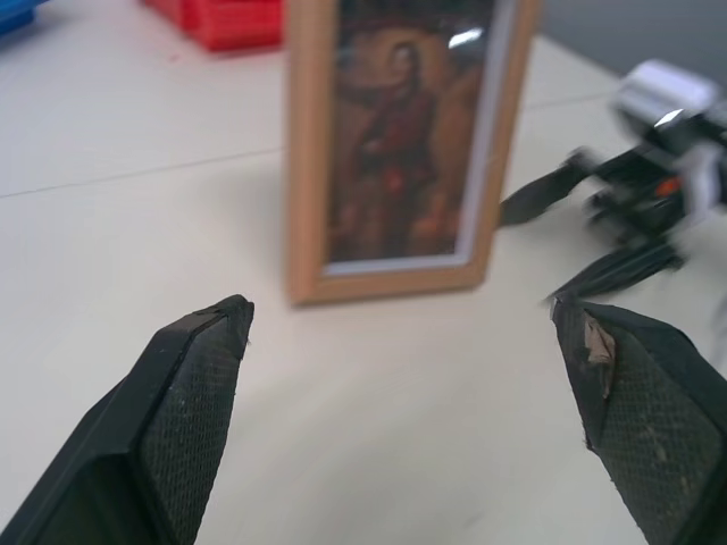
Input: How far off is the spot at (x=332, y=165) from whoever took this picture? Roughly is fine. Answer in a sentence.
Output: Relative to the camera, the spot at (x=332, y=165) sits at a depth of 0.22m.
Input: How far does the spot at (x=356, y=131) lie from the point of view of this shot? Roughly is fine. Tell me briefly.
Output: The spot at (x=356, y=131) is at a depth of 0.22m.
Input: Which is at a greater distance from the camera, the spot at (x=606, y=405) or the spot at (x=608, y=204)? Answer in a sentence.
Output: Comparing how far the spot at (x=606, y=405) and the spot at (x=608, y=204) are from the camera, the farther is the spot at (x=608, y=204).
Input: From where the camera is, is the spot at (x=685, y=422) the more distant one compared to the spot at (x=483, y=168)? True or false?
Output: false
